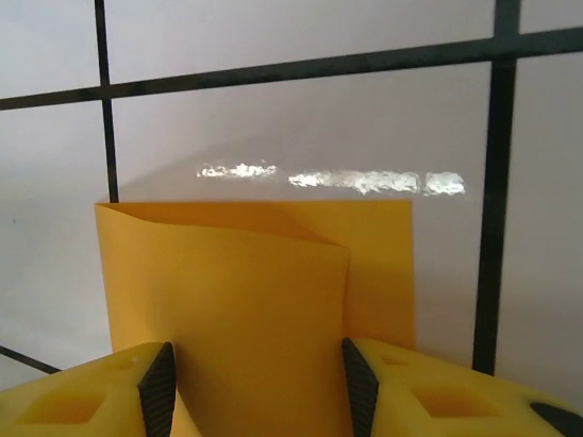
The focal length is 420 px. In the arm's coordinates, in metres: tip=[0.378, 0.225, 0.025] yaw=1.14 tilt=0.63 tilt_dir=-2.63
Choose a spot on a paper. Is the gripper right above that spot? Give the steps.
Paper: at (228, 288)
Spot straight below the gripper: (268, 353)
Offset right in the picture ≈ -0.010 m
Offset up in the picture ≈ 0.014 m
Picture right, in the arm's axes = (cos(yaw), sin(yaw)) = (cos(1.14), sin(1.14)) = (0.418, 0.909)
Picture up, in the arm's axes = (-sin(yaw), cos(yaw)) = (-0.909, 0.418)
Move = offset right × picture right + offset up × picture up = -0.010 × (0.418, 0.909) + 0.014 × (-0.909, 0.418) = (-0.017, -0.003) m
Target = tip + move = (0.378, 0.225) + (-0.017, -0.003) = (0.361, 0.222) m
Distance to move = √((-0.017)² + (-0.003)²) = 0.017 m
Lined up (within 0.02 m)? 0.017 < 0.02, so yes
